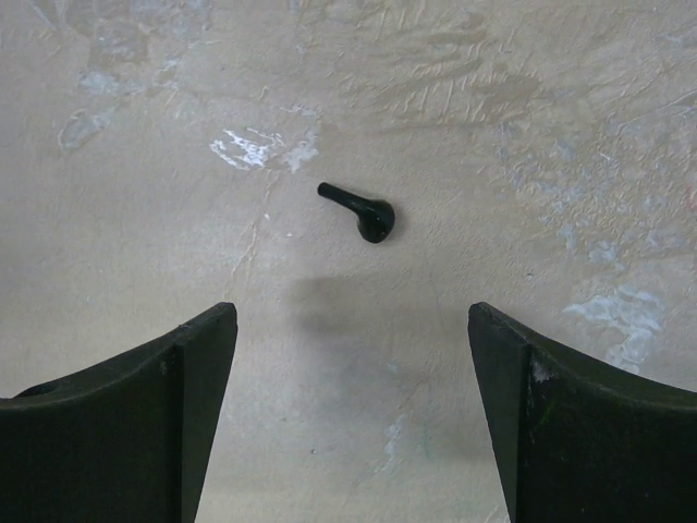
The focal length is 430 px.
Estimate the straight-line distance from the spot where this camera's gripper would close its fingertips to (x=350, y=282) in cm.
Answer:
2.5

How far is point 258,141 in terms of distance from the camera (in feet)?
0.566

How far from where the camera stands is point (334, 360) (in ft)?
0.585

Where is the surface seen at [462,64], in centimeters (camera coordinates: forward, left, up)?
(15.5, -3.9, 7.4)

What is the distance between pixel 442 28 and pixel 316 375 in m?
0.143

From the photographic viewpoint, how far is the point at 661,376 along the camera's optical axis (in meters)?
0.156

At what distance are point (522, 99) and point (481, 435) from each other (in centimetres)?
13.0

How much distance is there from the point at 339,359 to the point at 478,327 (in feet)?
0.208

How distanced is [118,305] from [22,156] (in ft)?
0.266

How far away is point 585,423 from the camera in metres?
0.074

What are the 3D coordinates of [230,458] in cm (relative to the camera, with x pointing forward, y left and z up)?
(19.4, 5.7, -8.7)

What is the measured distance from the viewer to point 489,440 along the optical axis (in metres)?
0.171

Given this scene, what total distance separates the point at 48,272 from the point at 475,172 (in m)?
0.197

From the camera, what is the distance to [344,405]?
18.0 centimetres

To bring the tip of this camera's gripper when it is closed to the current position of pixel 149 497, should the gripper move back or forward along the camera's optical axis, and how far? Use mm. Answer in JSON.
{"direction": "back", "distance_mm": 62}

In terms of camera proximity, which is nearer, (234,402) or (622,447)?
(622,447)

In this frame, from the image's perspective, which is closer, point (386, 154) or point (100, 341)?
point (386, 154)

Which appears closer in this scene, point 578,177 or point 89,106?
point 578,177

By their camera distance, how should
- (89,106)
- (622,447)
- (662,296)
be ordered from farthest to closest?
(89,106) → (662,296) → (622,447)

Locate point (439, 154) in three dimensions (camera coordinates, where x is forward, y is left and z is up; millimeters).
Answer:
(161, -31, 42)

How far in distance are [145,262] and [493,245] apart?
0.486ft

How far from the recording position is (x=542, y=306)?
161mm

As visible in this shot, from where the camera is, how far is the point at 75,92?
0.605 ft

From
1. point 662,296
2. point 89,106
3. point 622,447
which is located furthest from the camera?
point 89,106

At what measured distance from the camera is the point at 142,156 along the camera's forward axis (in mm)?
183

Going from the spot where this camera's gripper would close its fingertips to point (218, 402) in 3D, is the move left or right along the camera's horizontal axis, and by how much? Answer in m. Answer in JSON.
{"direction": "left", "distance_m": 0.041}

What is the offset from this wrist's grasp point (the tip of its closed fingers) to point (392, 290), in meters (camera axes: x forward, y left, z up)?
(0.021, -0.016, 0.007)
